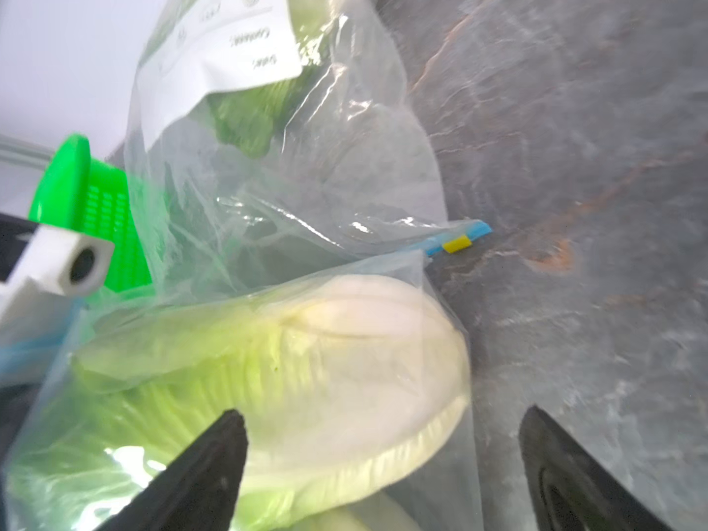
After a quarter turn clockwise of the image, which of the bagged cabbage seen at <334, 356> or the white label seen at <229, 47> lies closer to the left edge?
The bagged cabbage
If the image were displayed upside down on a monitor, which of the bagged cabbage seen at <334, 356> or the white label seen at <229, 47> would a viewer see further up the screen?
The bagged cabbage
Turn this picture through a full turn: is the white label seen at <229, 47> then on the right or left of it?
Left
